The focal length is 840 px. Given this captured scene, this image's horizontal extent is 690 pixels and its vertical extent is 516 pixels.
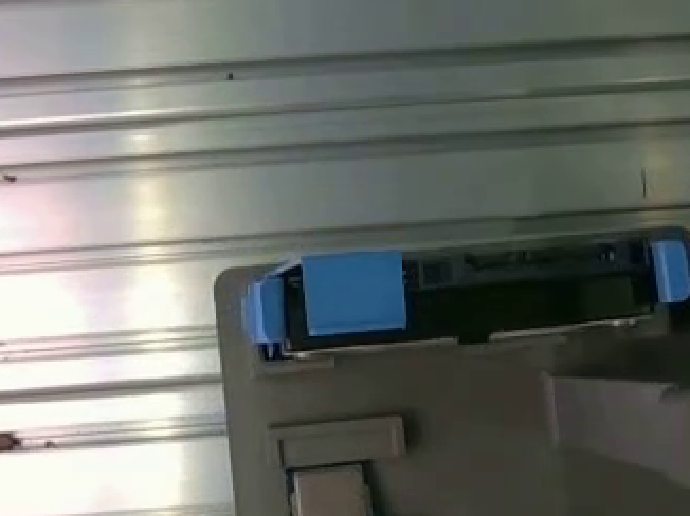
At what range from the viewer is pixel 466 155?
0.391 m

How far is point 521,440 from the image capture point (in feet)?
1.218

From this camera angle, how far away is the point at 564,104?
1.304ft

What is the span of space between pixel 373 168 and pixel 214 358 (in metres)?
0.112

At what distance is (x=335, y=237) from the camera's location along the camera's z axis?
382mm

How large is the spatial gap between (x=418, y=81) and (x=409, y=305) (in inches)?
7.64

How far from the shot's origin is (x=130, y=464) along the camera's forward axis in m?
0.364

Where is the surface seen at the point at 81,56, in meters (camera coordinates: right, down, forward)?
(-0.120, -0.092, 0.382)

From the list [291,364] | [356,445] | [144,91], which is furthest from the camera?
[144,91]

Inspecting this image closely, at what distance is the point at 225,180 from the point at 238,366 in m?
0.085

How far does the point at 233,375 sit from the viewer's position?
364 mm

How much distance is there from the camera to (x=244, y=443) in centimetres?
36.0

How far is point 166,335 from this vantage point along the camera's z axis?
1.219 feet

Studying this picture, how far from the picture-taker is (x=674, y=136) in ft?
1.315

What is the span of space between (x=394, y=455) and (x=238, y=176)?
14.3 cm

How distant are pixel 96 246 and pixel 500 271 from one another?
0.694ft

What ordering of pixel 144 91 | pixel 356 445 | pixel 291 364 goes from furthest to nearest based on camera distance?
1. pixel 144 91
2. pixel 356 445
3. pixel 291 364

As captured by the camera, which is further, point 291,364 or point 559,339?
point 559,339

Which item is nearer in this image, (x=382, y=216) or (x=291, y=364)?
(x=291, y=364)

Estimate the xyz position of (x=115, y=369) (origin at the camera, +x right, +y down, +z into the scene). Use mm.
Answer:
(-103, 50, 368)

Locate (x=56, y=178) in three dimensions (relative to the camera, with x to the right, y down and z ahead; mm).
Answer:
(-131, -36, 376)

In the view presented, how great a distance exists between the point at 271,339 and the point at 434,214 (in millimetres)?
188
